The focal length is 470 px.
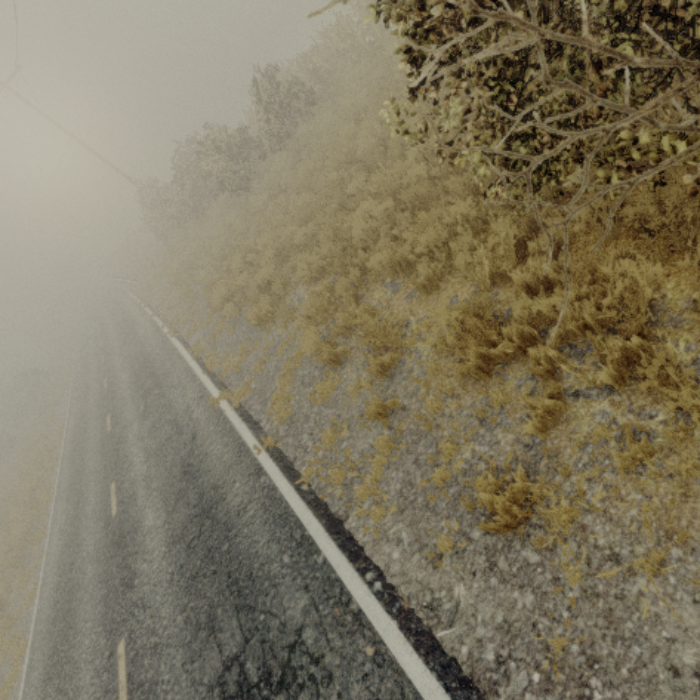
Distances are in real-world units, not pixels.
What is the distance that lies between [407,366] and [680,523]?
12.0 feet

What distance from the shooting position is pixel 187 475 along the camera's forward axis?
9.40m

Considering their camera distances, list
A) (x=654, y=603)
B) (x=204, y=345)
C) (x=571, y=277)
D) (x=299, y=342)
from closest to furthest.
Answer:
(x=654, y=603) → (x=571, y=277) → (x=299, y=342) → (x=204, y=345)

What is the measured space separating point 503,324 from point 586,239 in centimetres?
124

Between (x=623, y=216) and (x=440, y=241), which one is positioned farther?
(x=440, y=241)

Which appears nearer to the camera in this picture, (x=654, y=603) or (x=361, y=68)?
(x=654, y=603)

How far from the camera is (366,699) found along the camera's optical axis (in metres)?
3.96

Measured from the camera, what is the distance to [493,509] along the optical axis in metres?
4.00

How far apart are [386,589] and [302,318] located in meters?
5.60

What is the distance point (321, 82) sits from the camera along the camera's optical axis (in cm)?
2009

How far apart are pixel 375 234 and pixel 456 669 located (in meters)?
7.08

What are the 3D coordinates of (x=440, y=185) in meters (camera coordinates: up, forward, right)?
(2.74, 7.85, 1.53)

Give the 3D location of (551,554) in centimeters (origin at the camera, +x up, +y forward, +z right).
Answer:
(-160, 357, 158)

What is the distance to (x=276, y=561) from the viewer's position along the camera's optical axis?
5887mm

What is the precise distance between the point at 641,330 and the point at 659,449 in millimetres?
1009

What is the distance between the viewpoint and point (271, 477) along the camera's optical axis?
7.09 meters

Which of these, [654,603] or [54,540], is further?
[54,540]

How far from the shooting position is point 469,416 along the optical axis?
16.2 ft

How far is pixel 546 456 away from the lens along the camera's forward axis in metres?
4.00

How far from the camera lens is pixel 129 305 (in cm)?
3223

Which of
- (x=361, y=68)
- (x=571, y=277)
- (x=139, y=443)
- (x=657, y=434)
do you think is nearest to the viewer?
(x=657, y=434)

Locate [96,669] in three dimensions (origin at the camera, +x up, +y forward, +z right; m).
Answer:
(-5.15, 7.90, -4.04)

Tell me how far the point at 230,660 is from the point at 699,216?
6.59 meters
